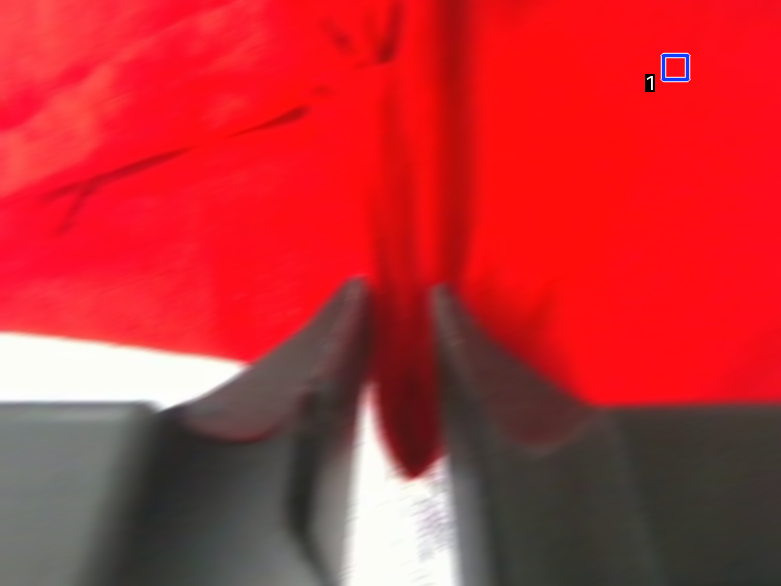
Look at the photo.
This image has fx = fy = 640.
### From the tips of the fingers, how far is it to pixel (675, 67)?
about 8.4 cm

